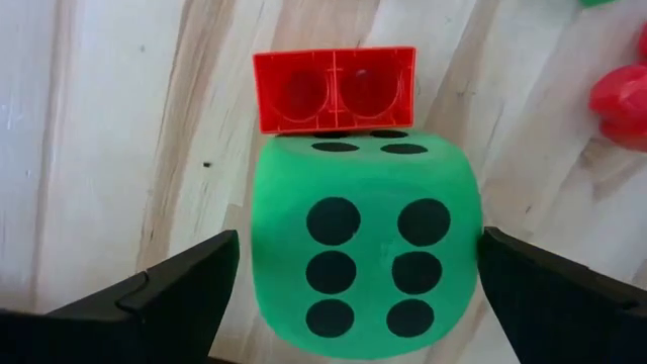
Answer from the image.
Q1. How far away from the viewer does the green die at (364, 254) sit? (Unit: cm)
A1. About 9.9 centimeters.

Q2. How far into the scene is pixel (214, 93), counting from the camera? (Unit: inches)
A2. It's roughly 6.5 inches from the lens.

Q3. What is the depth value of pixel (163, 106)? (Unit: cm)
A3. Estimated at 16.6 centimeters.

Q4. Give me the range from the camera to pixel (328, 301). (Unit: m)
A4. The camera is 0.104 meters from pixel (328, 301).

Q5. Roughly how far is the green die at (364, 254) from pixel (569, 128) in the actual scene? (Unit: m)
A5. roughly 0.152 meters

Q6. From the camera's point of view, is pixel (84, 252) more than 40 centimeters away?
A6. No.

